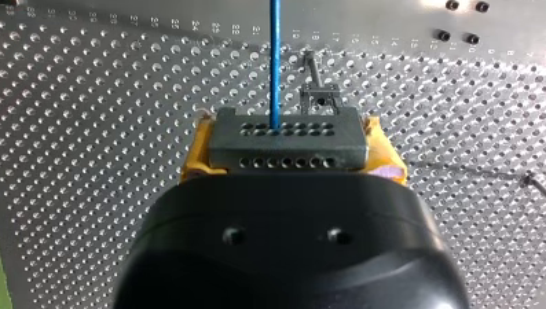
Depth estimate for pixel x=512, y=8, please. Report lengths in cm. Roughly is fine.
Around 40 cm
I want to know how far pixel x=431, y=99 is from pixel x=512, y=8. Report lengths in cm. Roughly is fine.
Around 11 cm
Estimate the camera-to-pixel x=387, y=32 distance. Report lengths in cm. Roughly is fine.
Around 41 cm
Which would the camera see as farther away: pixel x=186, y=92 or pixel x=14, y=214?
Pixel x=14, y=214
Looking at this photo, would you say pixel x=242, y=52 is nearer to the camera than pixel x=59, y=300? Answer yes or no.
Yes
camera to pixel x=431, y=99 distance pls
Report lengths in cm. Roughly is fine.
Around 45 cm
